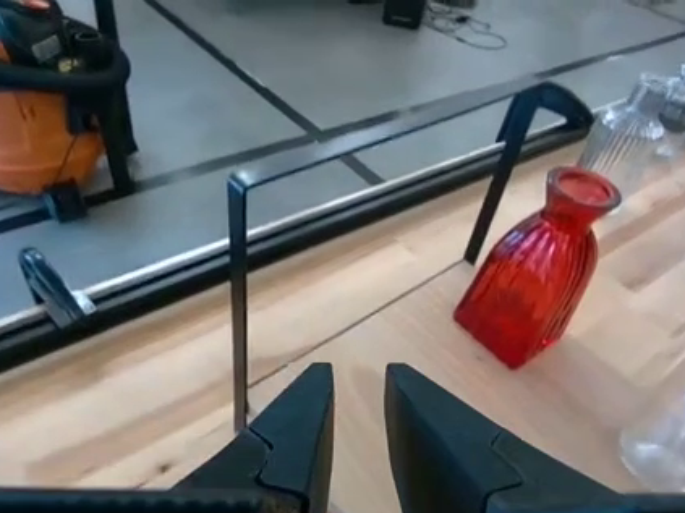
<question>How long do you think the red vase is (centimeters)?</question>
<answer>11.6 cm.</answer>
<question>what is distance of the orange vacuum to the camera
(Unit: centimeters)</question>
<answer>142.2 cm.</answer>
<question>Teleop here, how wide is the red vase so I can set the jaws (centimeters)?</question>
<answer>5.4 cm.</answer>
